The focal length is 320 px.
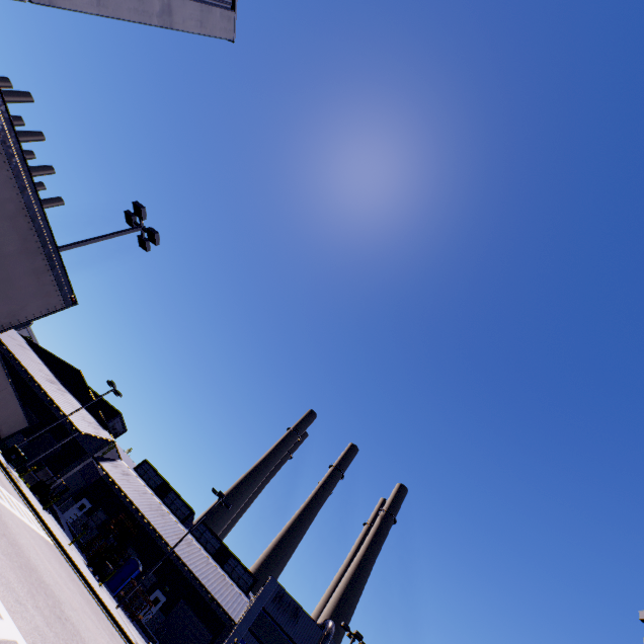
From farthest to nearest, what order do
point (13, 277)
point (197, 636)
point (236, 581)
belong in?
point (236, 581), point (197, 636), point (13, 277)

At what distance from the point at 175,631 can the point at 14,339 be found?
133 feet

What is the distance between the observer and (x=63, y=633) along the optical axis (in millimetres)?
10335

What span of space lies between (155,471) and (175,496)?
4.82 meters

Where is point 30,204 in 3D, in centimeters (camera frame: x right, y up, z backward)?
(-472, 191, -527)

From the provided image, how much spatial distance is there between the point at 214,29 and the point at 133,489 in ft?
147

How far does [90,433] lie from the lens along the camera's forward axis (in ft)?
118

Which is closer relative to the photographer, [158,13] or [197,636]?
[158,13]

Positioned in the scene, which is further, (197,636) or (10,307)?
(197,636)

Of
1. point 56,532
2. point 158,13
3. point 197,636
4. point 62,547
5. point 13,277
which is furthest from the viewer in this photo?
point 197,636

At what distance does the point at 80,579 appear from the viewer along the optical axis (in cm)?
2072

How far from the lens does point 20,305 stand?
5.97m

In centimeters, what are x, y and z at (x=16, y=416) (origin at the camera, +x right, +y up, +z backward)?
(-3461, -1076, -3681)

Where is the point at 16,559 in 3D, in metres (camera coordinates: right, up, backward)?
(-10.79, -8.40, -11.48)

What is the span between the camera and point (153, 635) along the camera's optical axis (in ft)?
108

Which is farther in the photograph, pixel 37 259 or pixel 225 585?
pixel 225 585

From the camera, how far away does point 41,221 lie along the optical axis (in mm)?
5511

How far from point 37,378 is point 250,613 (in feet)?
113

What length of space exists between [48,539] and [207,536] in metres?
26.7

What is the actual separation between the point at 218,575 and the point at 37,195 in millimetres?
44870

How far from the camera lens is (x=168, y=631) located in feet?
112

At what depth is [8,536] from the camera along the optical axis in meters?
12.7

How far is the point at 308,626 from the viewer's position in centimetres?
3154
